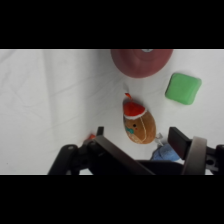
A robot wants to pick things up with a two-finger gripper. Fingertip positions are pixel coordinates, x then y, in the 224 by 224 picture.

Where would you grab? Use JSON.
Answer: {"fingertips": [[177, 103], [191, 75]]}

